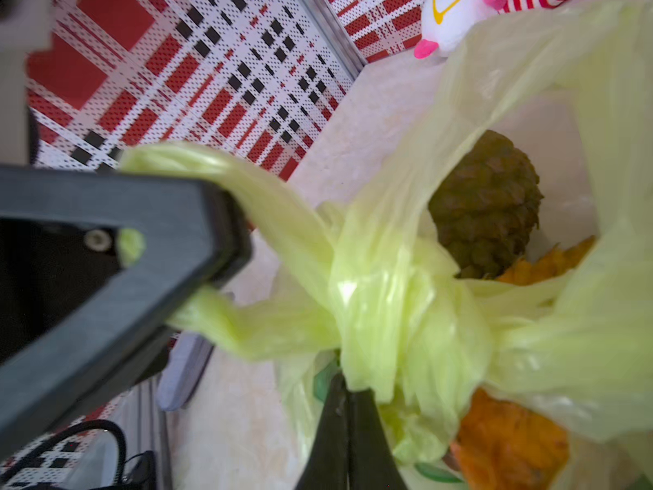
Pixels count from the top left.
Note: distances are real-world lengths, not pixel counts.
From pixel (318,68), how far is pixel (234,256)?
26.6 inches
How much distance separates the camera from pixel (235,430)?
12.4 inches
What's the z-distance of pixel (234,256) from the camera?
2.4 inches
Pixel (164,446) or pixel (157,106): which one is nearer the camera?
pixel (164,446)
